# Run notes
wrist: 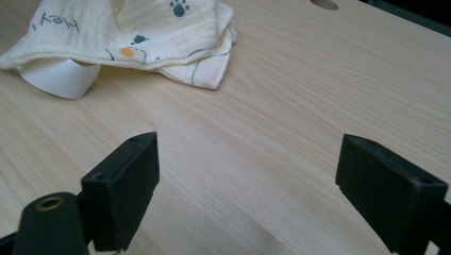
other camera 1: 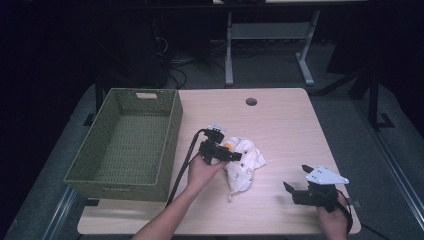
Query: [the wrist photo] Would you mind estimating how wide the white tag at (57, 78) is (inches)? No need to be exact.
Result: about 1 in
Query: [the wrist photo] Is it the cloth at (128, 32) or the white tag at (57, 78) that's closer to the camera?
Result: the white tag
